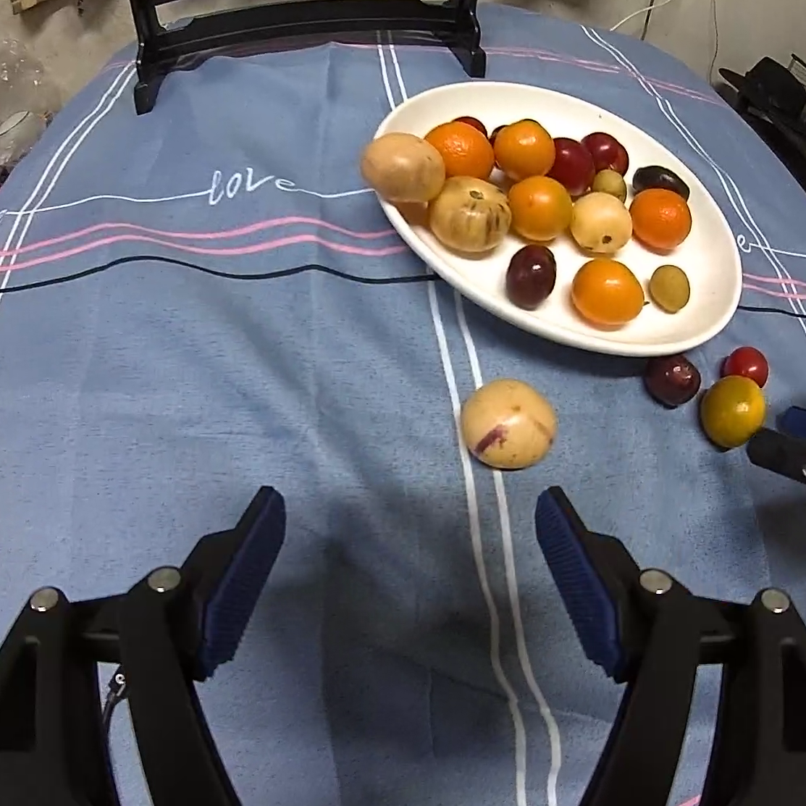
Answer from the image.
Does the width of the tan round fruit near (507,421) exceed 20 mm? yes
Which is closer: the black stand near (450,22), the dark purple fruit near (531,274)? the dark purple fruit
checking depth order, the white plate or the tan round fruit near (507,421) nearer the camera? the tan round fruit
